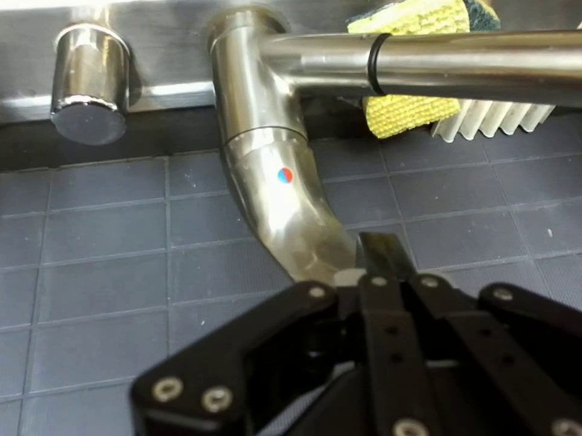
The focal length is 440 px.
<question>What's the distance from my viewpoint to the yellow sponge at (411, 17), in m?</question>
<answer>0.267 m.</answer>
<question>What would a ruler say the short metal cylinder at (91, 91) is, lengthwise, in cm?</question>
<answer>7.8 cm.</answer>
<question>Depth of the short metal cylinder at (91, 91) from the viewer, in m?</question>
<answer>0.258 m.</answer>
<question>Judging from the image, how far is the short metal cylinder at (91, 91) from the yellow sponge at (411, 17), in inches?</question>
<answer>7.6 in.</answer>
